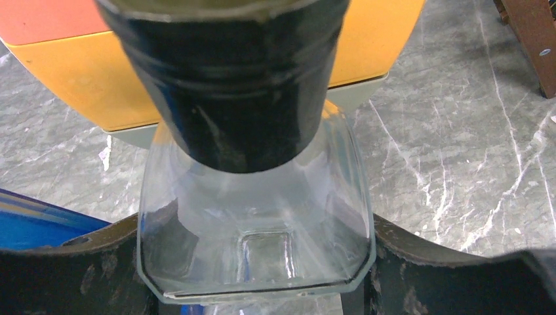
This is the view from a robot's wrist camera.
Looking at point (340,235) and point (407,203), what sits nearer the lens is point (340,235).
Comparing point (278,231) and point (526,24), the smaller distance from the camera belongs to point (278,231).
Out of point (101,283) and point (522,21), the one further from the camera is point (522,21).
